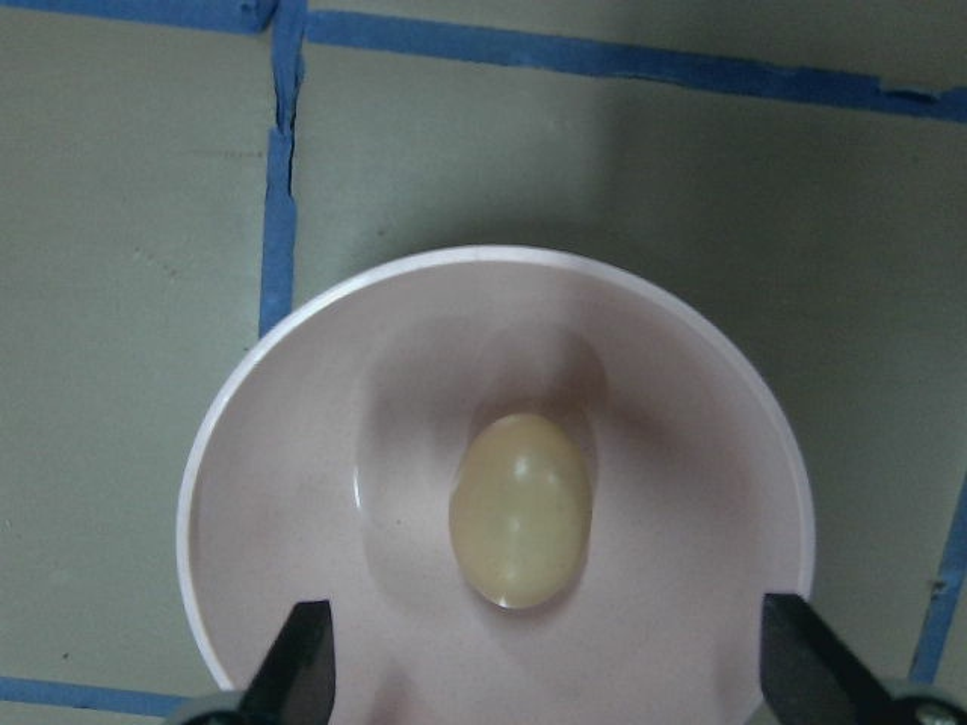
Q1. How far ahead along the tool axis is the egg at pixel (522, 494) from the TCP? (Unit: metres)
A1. 0.04

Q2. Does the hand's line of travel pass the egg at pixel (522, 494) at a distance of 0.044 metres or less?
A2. Yes.

